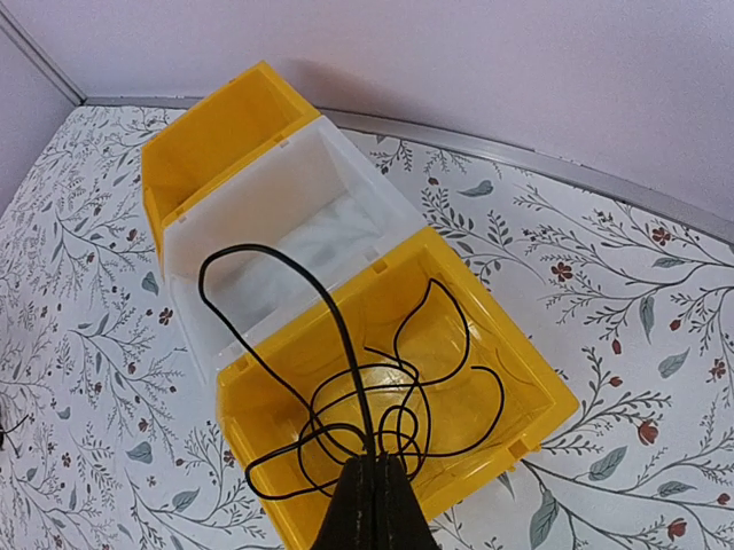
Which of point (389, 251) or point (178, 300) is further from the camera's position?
point (178, 300)

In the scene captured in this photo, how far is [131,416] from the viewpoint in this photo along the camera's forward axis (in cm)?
28.8

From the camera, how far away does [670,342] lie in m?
0.211

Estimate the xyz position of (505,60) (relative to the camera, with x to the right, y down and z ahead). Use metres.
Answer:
(0.100, -0.155, 0.245)

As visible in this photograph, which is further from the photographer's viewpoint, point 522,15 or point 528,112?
point 528,112

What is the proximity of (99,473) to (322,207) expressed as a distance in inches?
12.82

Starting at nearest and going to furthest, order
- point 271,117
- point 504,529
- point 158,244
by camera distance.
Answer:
1. point 504,529
2. point 158,244
3. point 271,117

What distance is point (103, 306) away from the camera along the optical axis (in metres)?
0.348

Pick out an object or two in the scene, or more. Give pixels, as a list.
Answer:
- thin black cable [336, 309]

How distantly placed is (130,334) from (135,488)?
0.145 metres

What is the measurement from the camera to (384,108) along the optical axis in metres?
0.359

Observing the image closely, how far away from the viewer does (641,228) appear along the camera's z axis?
24.8 centimetres

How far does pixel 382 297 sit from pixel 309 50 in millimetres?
255

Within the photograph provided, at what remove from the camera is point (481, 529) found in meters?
0.198

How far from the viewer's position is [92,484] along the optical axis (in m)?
0.269

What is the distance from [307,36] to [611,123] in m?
0.266

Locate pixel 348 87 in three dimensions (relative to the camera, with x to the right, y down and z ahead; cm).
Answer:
(-2.0, -18.0, 35.1)

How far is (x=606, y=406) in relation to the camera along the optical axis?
20.9cm
